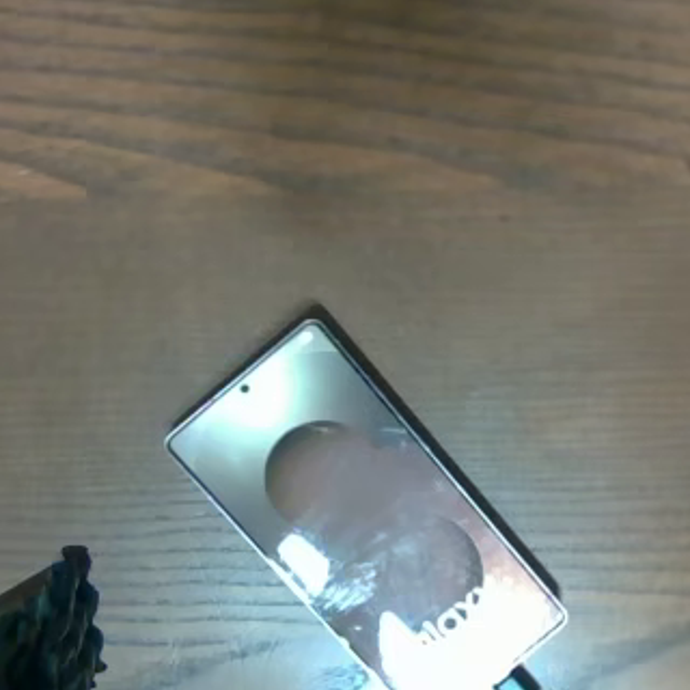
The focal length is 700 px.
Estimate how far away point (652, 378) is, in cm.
29.5
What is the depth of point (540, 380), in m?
0.29
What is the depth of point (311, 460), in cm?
27.2
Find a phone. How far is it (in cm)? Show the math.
Position in the image: (313, 462)
Endpoints: (239, 372), (501, 680)
Size in pixels = sqrt((501 - 239)**2 + (680 - 372)**2) = 404 px
True size ~ 16.3 cm
Distance from the camera = focal length * true size / size in pixels = 700 * 16.3 / 404 = 28.2 cm
